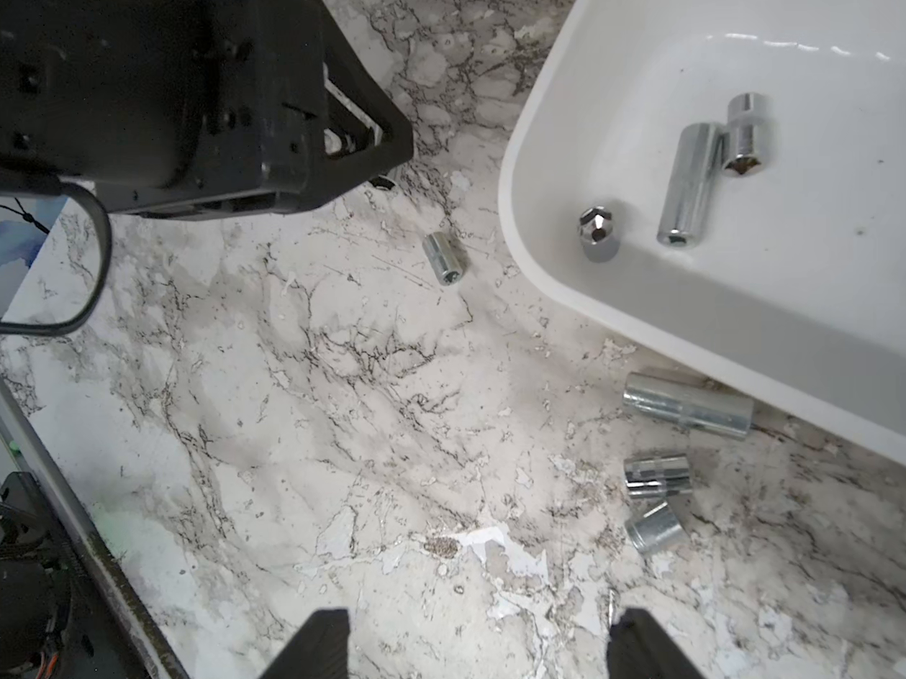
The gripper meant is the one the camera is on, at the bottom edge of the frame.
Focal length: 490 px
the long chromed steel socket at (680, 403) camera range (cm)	19.3
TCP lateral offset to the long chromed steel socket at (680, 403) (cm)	right 8.4
